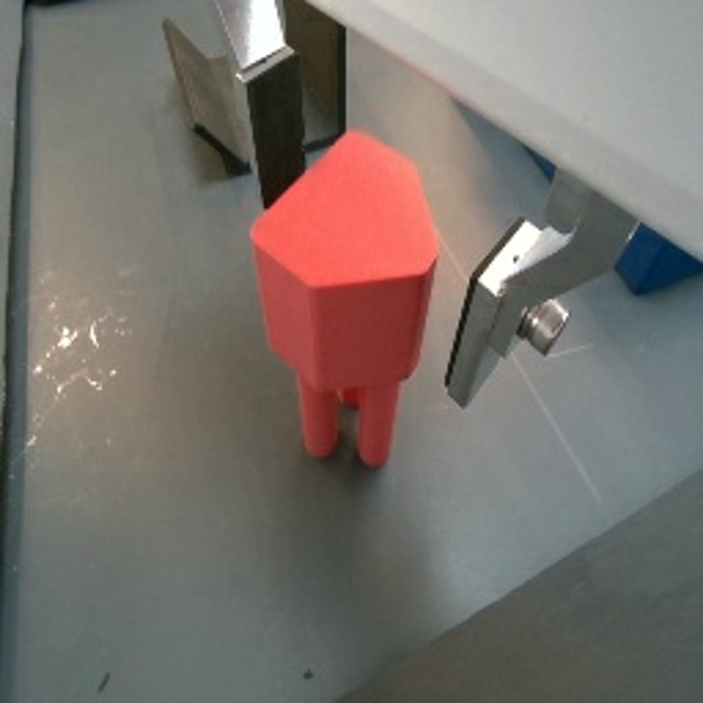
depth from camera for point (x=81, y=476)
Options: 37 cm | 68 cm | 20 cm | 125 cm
20 cm
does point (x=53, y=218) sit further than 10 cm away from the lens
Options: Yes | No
Yes
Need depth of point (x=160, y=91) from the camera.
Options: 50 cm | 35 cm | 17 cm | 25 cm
35 cm
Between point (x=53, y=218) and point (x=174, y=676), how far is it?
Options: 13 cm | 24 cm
24 cm
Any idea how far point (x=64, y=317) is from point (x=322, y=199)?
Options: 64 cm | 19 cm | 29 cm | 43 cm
19 cm
